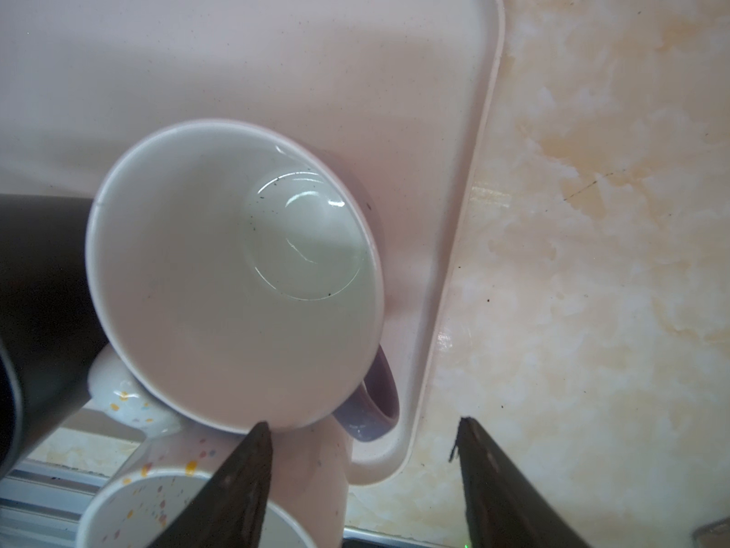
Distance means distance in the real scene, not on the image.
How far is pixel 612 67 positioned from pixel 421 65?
89mm

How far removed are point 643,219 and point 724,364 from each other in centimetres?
9.7

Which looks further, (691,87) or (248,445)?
(691,87)

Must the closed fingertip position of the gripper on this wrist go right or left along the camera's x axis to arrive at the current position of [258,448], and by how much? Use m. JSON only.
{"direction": "left", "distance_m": 0.029}

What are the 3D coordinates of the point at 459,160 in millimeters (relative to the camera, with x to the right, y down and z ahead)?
(47, -53, 153)

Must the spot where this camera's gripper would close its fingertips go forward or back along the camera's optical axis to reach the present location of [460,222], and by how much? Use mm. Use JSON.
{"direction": "forward", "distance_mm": 63}

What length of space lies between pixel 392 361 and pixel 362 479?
0.08 meters

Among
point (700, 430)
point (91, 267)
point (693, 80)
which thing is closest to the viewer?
point (91, 267)

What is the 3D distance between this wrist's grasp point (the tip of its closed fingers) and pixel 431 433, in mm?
120

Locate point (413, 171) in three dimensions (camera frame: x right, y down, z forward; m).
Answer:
(0.025, -0.049, 0.155)

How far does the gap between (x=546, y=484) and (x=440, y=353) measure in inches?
4.44

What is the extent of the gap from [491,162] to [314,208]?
0.303ft

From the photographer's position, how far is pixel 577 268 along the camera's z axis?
167 mm

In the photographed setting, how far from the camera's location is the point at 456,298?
0.17 meters

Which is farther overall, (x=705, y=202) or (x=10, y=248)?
(x=705, y=202)

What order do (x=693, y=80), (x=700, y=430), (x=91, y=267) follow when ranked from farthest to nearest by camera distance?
1. (x=700, y=430)
2. (x=693, y=80)
3. (x=91, y=267)

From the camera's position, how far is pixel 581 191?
15.6 cm

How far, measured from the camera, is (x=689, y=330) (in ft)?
0.57

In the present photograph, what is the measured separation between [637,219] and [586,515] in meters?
0.18

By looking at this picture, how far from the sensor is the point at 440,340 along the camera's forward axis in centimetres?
18.2

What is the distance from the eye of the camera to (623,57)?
14.1 cm

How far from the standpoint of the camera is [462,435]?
0.10m

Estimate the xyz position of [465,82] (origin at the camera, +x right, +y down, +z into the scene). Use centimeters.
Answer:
(4.7, -8.5, 14.3)

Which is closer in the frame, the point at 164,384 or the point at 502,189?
the point at 164,384

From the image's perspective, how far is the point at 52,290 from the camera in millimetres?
96

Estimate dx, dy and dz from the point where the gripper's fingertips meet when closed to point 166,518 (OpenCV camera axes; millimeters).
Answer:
(-73, 35, 18)

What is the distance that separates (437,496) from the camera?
211 mm
